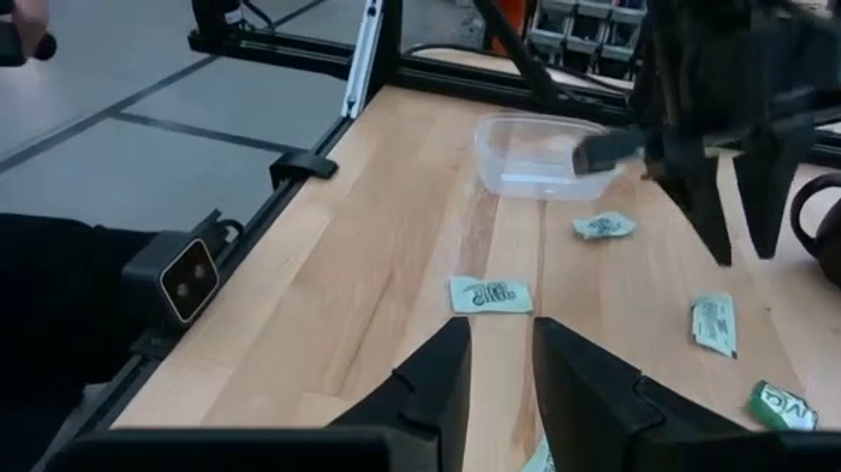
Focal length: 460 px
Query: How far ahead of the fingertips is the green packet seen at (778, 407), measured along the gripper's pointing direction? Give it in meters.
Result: 0.148
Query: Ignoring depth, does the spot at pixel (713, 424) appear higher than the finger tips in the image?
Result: no
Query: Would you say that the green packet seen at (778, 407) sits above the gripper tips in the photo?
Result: no
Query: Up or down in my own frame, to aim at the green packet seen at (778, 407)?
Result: down
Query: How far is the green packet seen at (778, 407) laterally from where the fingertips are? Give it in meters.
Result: 0.202 right
